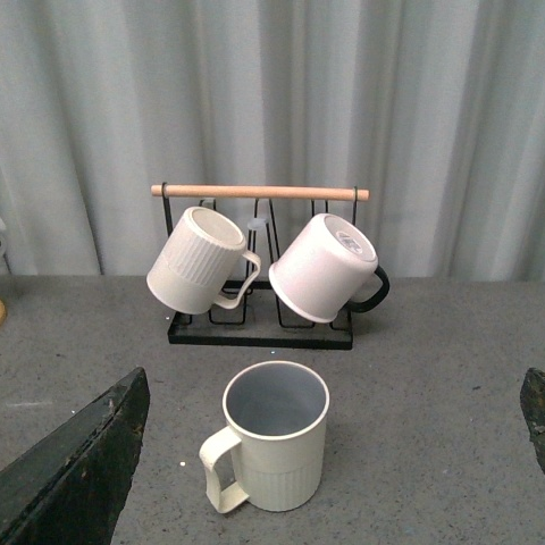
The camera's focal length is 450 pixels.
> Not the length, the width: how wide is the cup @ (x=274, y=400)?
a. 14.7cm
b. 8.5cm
b.
